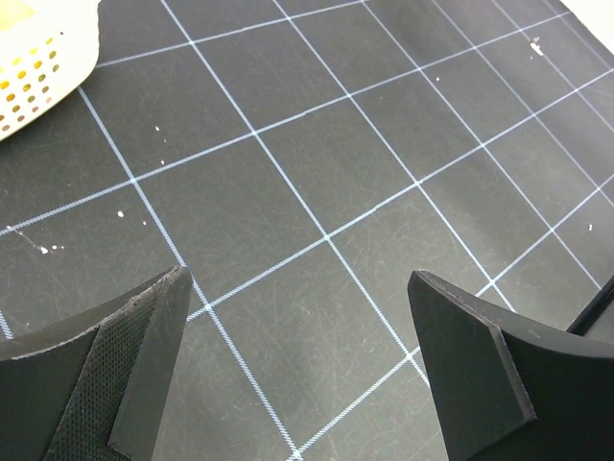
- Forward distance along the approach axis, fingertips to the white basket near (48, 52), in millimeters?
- Around 149 mm forward.
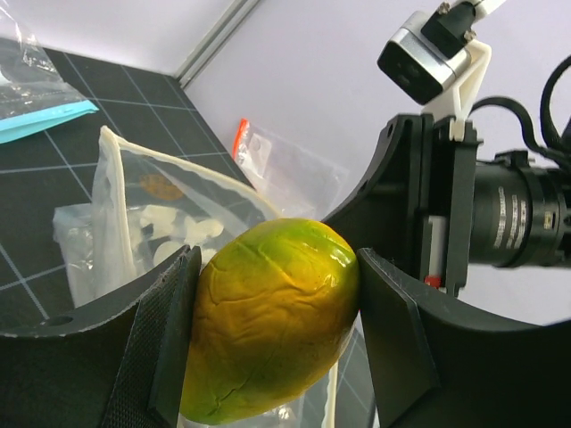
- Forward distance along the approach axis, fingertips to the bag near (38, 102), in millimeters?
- Around 257 mm forward.
